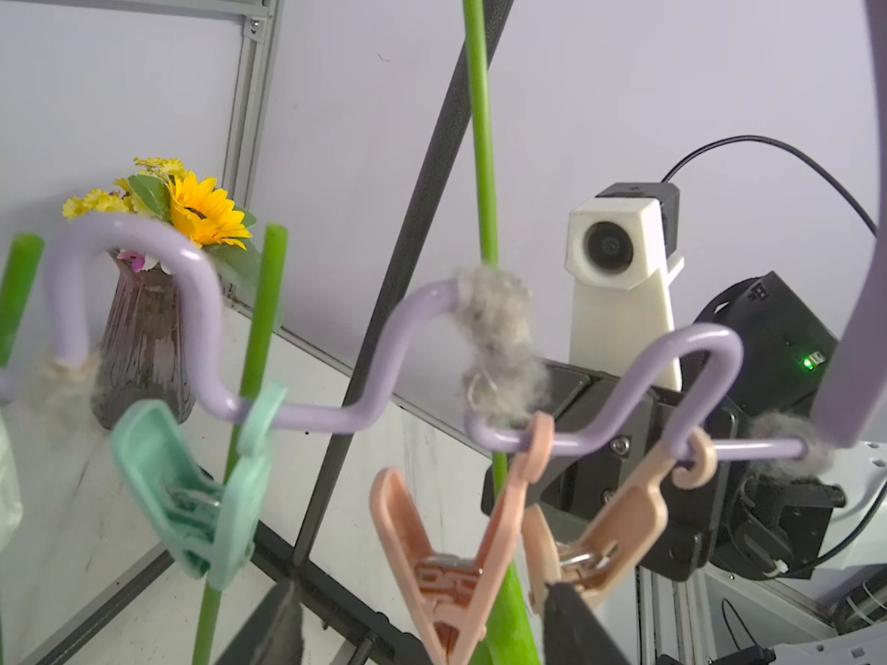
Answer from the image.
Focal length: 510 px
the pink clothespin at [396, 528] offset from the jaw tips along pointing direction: 2.5 cm
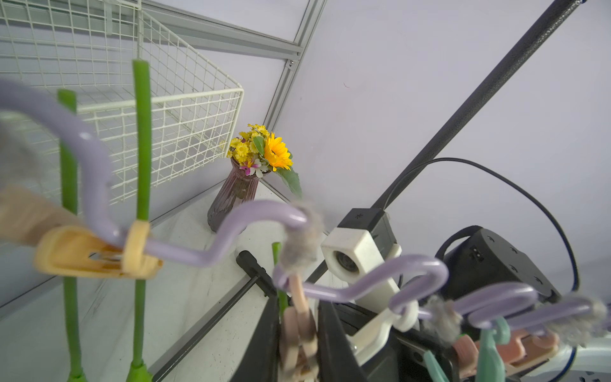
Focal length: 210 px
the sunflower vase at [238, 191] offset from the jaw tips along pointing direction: 36.4 cm
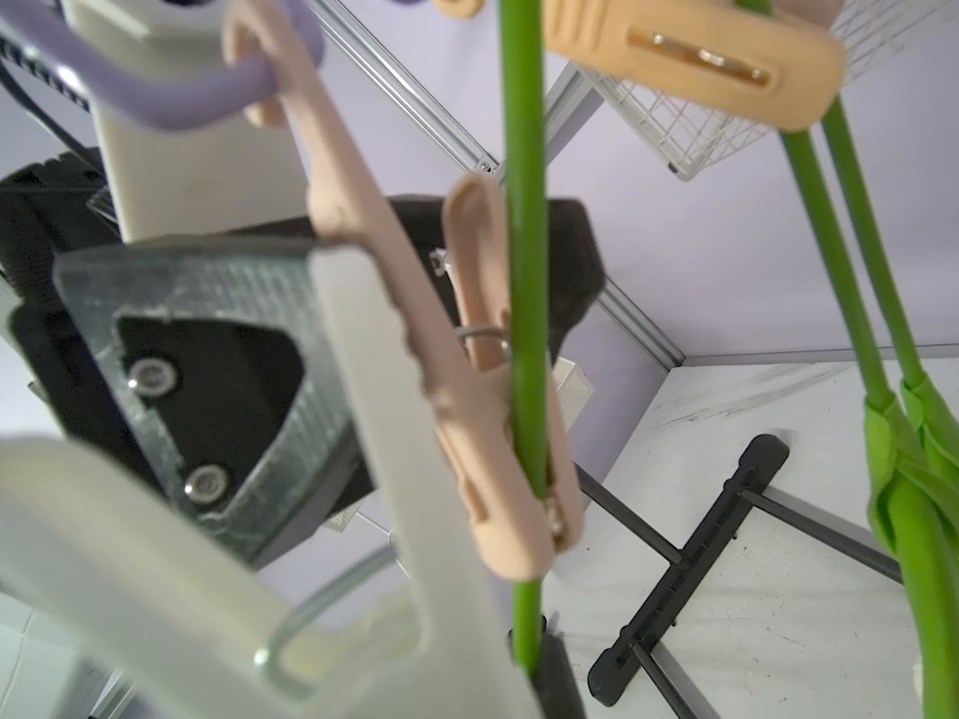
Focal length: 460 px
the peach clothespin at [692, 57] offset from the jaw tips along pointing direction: 3.4 cm
